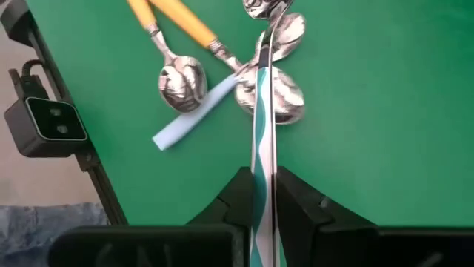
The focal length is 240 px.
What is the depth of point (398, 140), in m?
0.180
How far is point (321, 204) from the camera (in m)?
0.069
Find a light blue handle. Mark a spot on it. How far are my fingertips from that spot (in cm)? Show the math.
Where the fingertips would meet: at (260, 175), depth ≈ 10.9 cm
Light blue handle: at (194, 113), depth ≈ 20.4 cm
Forward = object depth − fingertip depth = 20.4 − 10.9 = 9.5 cm
Right of the fingertips ≈ -4.7 cm
Down from the fingertips ≈ -3.6 cm
Total distance = √(forward² + right² + down²) = √(9.5² + (-4.7)² + (-3.6)²) = 11.2 cm
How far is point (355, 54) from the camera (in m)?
0.192
